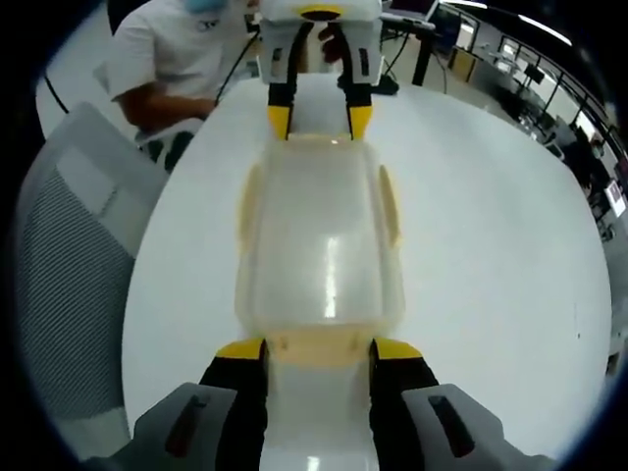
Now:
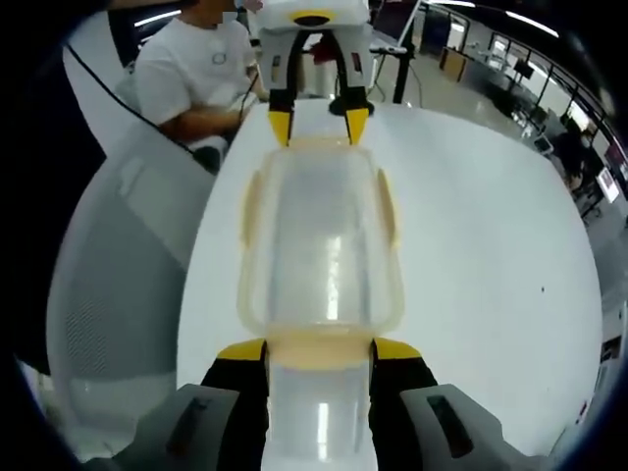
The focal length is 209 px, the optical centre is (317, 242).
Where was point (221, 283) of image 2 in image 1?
[161, 352]
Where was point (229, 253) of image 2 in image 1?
[169, 306]
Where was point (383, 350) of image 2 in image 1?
on the gripper
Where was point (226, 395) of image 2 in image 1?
on the gripper
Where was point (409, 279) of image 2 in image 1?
[460, 361]
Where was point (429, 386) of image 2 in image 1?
on the gripper
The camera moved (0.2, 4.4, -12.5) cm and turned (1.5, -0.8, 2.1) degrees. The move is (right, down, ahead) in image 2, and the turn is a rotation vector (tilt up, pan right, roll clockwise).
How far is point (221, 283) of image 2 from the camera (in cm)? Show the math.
Match in image 1: (161, 352)
Lens distortion: too large to triangulate
Depth ≈ 23.7 cm
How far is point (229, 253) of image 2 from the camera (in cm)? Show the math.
Match in image 1: (169, 306)
Lens distortion: too large to triangulate
Depth ≈ 25.4 cm
